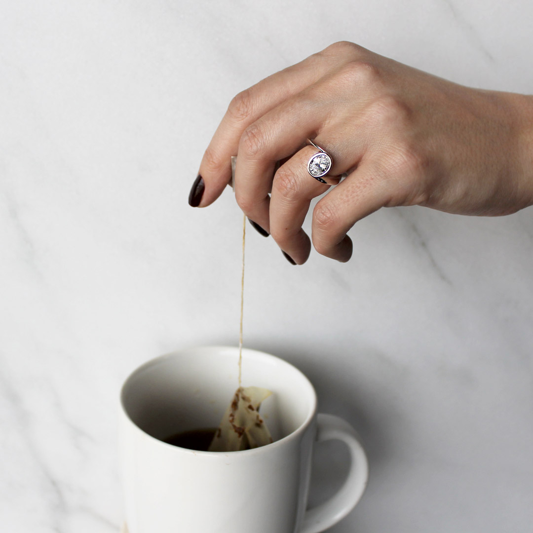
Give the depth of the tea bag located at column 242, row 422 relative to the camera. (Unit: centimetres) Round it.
37 cm from the camera.
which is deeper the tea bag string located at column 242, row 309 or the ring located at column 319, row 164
That's the tea bag string.
